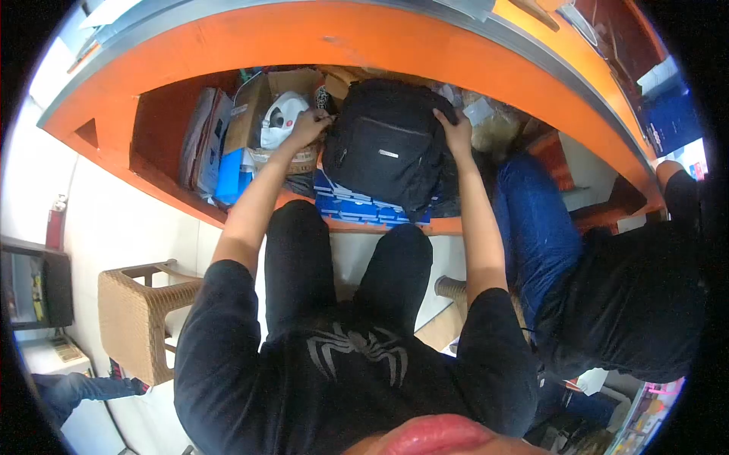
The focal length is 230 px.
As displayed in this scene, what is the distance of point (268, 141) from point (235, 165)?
4.85 inches

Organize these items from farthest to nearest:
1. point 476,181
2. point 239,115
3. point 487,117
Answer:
point 487,117 → point 239,115 → point 476,181

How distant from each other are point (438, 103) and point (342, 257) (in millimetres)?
697

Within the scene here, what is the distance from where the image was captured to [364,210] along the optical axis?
737mm

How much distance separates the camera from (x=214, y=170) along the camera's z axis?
1.927 feet

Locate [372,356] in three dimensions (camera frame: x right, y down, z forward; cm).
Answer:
(1.9, 15.5, 26.0)

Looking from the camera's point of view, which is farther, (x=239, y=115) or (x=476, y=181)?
(x=239, y=115)

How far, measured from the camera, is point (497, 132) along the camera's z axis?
797 mm

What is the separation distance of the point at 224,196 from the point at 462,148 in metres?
0.63

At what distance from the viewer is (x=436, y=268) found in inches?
38.44

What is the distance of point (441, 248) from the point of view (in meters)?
0.99

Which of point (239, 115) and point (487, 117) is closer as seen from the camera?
point (239, 115)

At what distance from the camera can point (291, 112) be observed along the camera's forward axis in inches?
21.74

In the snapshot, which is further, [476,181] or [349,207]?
[349,207]

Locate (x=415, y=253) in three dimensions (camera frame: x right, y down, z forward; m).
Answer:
(0.186, 0.070, 0.728)

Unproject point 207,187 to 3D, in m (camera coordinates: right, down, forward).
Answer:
(-0.427, -0.126, 0.558)

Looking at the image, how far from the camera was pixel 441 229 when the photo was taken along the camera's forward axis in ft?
2.63

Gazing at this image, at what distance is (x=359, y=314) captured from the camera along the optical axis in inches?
22.56

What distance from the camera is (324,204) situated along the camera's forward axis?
71.9cm

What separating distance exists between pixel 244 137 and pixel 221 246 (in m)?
0.41

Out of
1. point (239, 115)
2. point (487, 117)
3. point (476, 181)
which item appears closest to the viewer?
point (476, 181)

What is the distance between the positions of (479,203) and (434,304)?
684 millimetres

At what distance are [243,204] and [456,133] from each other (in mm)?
411
